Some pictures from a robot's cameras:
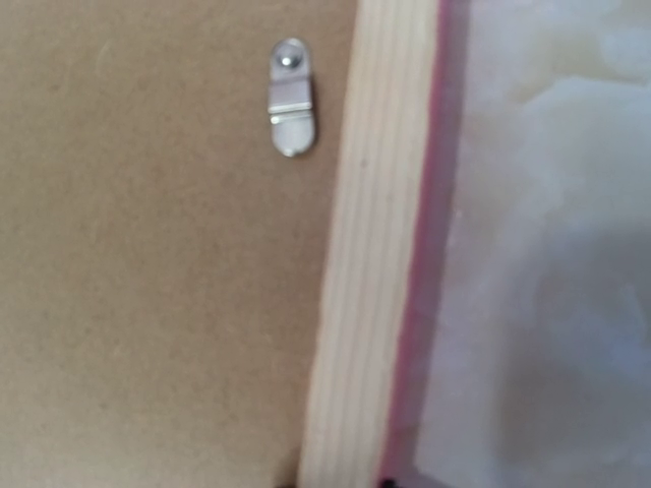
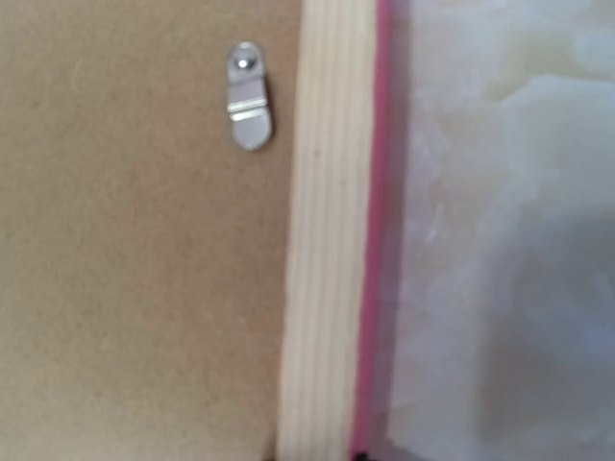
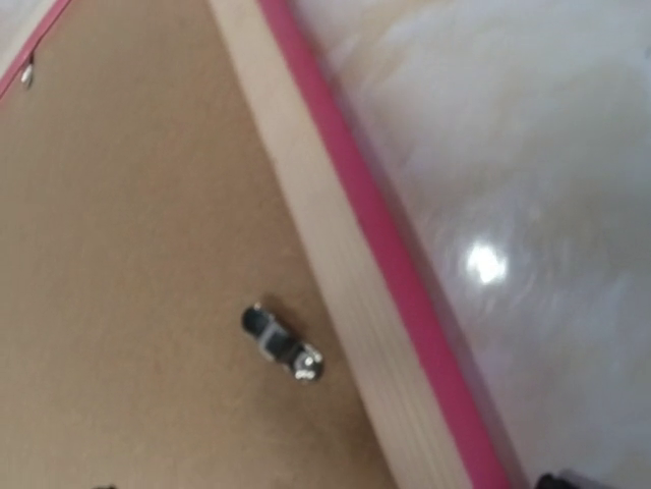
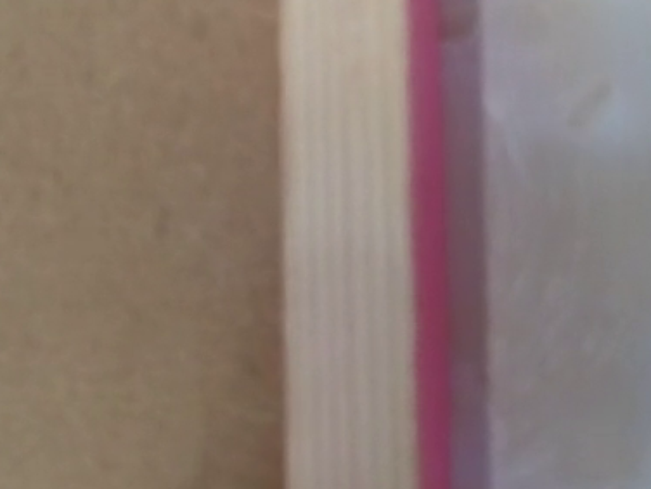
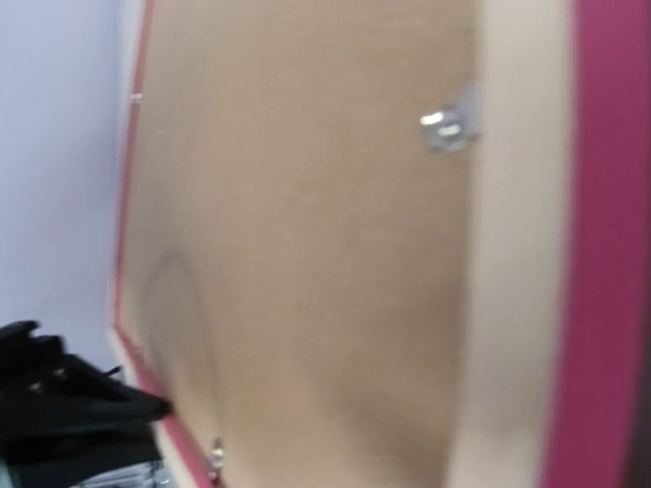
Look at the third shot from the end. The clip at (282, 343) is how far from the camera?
It's about 12.7 cm away.

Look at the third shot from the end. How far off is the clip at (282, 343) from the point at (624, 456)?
~8.1 cm

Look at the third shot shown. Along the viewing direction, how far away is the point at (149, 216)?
About 17.4 cm from the camera.

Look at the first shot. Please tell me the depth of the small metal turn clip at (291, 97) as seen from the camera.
Depth: 10.8 cm.

